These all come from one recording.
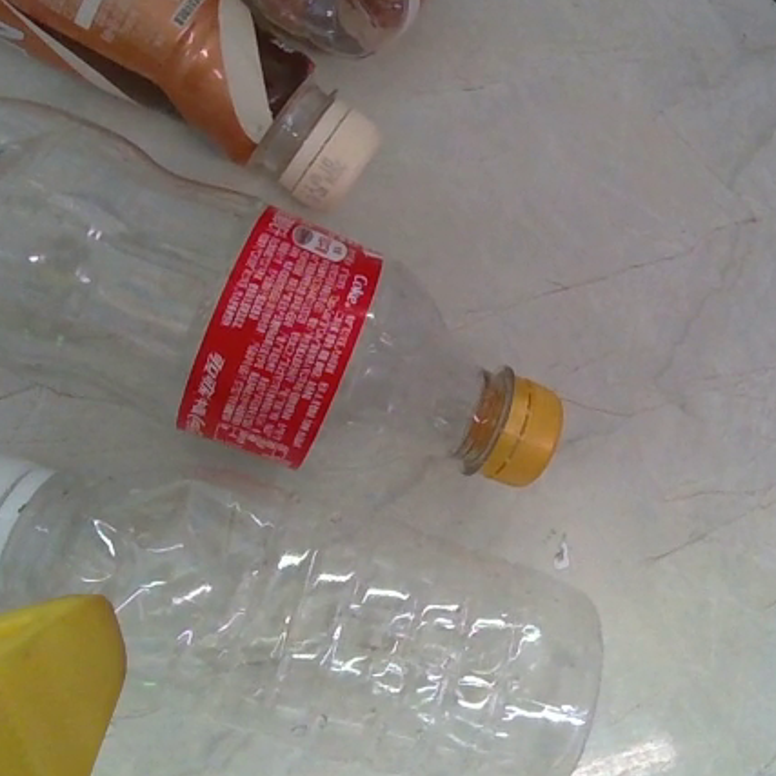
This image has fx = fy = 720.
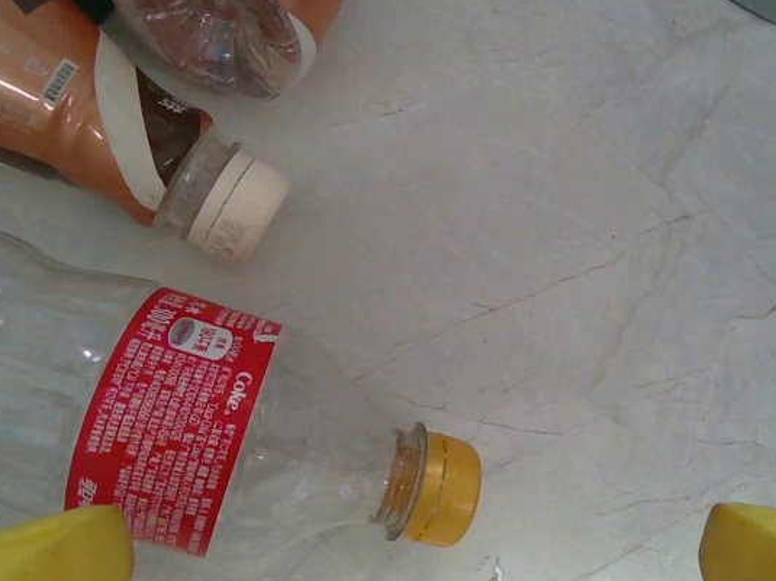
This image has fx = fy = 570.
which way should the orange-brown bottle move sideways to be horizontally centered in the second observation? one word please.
right
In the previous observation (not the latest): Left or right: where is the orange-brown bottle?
left
